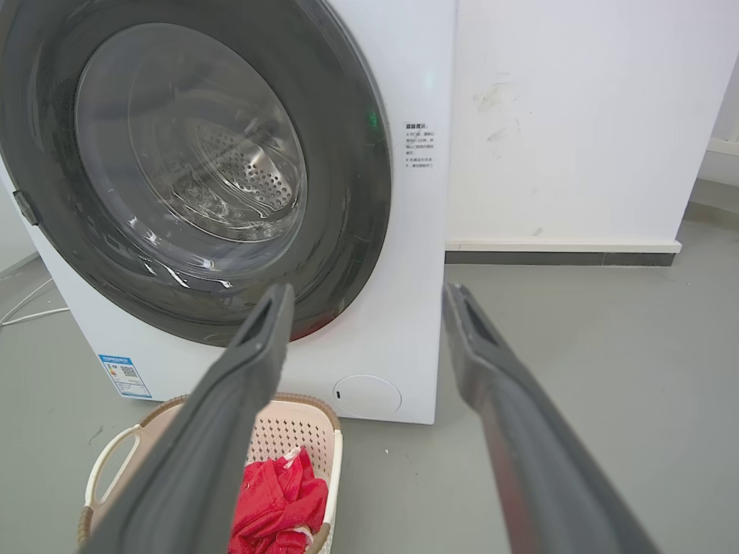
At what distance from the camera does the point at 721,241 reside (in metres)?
1.17

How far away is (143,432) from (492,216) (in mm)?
936

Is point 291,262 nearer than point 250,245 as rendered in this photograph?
Yes

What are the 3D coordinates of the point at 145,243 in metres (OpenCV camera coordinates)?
(-0.326, -0.049, 0.541)

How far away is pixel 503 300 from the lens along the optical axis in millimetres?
996

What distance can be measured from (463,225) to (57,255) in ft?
3.01

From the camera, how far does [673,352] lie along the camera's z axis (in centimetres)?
80.9

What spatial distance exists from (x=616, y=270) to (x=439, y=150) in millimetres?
920

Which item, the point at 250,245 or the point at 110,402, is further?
the point at 110,402

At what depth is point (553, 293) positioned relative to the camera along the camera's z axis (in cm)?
101.1

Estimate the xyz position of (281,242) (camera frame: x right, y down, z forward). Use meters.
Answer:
(-0.123, -0.047, 0.522)

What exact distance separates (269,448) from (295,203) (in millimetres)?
403

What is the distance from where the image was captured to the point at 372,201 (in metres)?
0.39

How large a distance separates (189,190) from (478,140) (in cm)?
71.7

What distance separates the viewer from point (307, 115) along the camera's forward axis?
370 millimetres

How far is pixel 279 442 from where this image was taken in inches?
24.25

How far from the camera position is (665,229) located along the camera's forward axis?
102.7cm

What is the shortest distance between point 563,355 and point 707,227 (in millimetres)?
897

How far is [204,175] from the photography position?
0.52m

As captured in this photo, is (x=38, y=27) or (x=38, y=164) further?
(x=38, y=164)

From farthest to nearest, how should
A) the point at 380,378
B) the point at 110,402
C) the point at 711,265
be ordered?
the point at 711,265, the point at 110,402, the point at 380,378

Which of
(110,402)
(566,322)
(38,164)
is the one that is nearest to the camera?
(38,164)

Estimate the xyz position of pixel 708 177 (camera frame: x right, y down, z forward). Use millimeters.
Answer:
(1256, -370, 1397)
